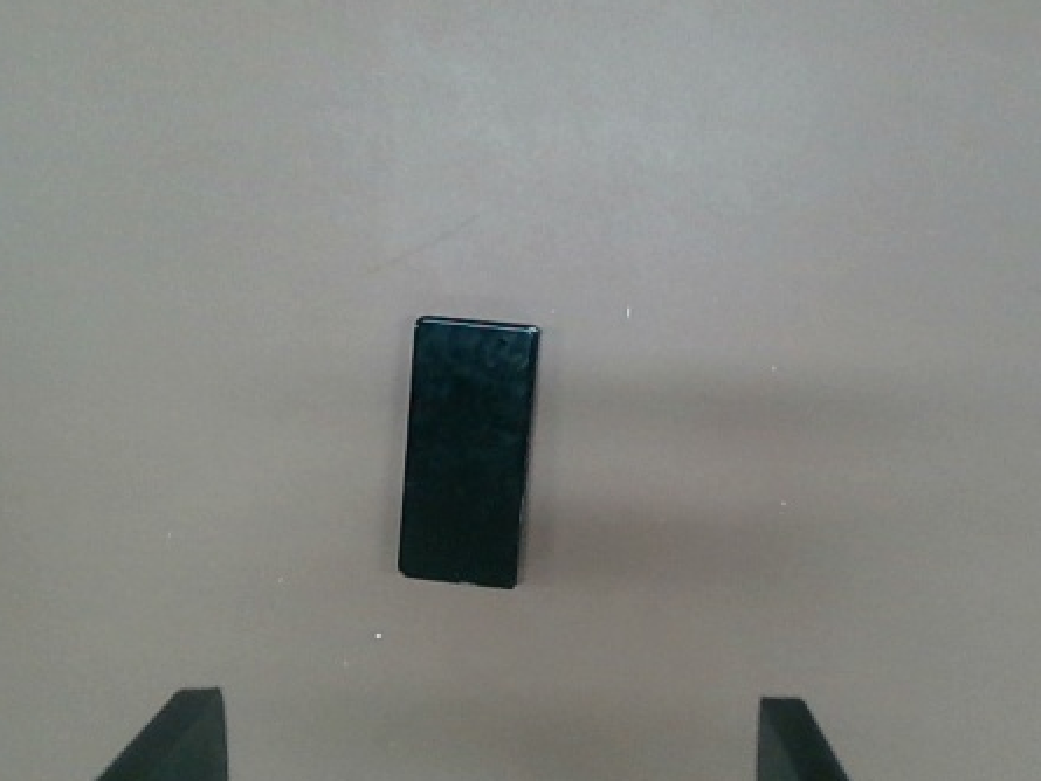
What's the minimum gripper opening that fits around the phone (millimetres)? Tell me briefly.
Probably around 70 millimetres.

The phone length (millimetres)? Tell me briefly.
Approximately 155 millimetres.

